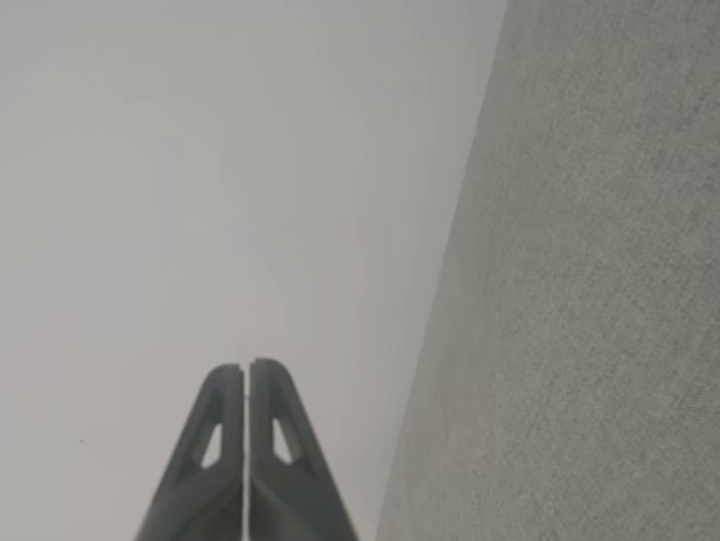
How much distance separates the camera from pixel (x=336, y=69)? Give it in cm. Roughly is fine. 56
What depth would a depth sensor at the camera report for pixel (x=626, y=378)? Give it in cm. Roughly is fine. 24
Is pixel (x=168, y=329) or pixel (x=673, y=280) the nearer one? pixel (x=673, y=280)
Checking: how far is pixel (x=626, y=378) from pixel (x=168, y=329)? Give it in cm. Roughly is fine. 47
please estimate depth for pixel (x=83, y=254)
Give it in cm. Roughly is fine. 56
